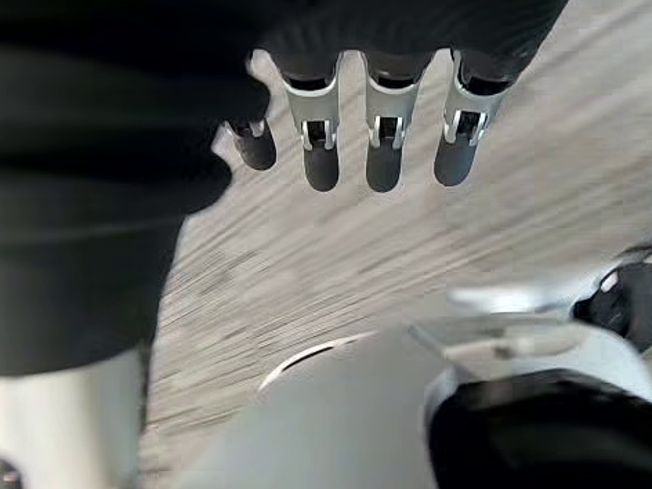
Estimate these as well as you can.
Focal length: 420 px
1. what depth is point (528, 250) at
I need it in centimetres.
It's about 59.9 centimetres away.
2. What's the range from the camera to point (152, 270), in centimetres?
It's roughly 7.0 centimetres from the lens.
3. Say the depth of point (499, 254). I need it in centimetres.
Roughly 62.5 centimetres from the viewpoint.
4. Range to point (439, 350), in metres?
The camera is 0.140 metres from point (439, 350).
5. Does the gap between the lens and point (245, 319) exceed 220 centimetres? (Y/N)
N
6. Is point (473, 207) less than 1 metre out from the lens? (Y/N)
Y
